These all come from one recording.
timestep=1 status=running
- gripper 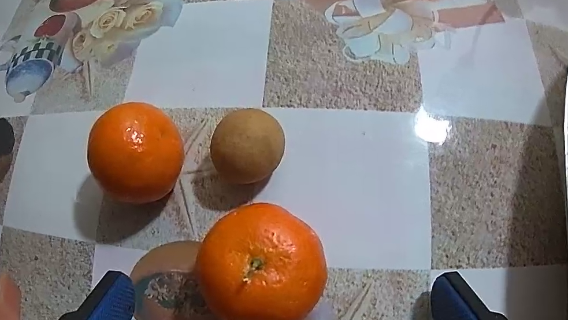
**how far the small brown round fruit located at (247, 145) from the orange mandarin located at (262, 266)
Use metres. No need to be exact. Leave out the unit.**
0.04

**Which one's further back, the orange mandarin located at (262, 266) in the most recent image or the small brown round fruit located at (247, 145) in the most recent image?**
small brown round fruit

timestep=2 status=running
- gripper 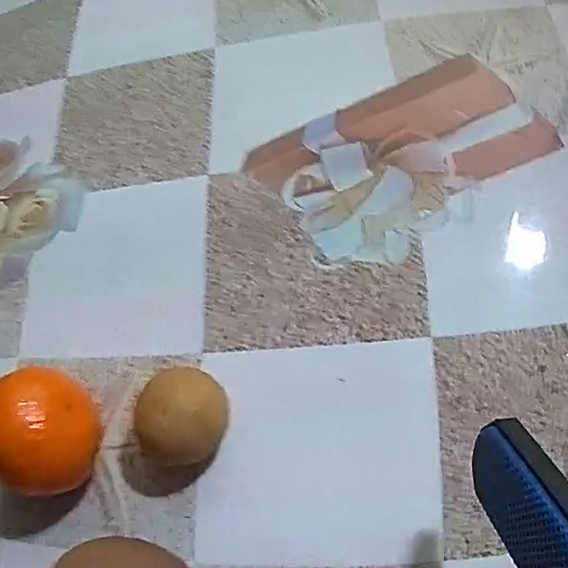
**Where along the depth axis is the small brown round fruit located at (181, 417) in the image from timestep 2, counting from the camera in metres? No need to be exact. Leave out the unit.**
0.15

